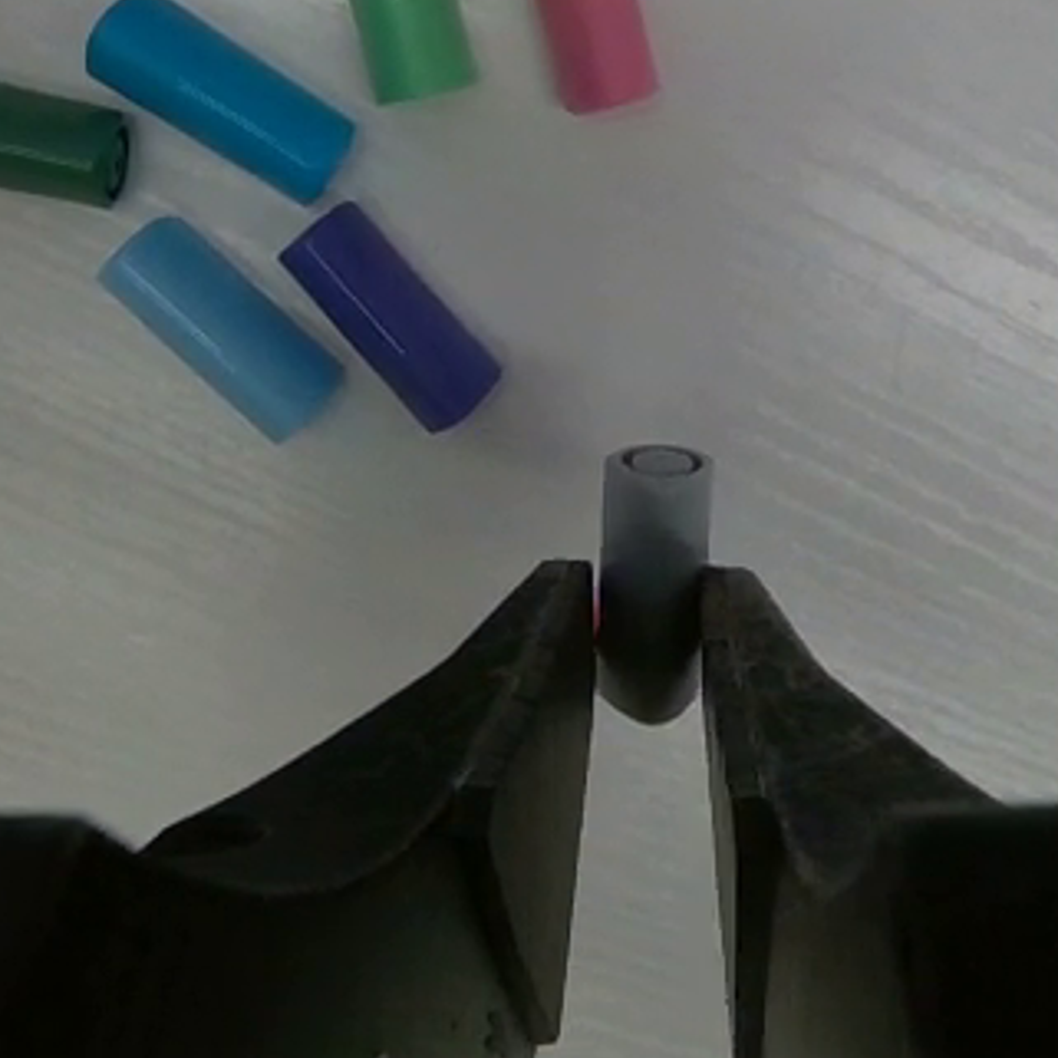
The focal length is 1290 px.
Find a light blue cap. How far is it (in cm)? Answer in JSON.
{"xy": [169, 278], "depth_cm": 15.6}
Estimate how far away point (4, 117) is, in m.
0.149
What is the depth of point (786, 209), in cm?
17.2
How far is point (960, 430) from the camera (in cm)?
18.4
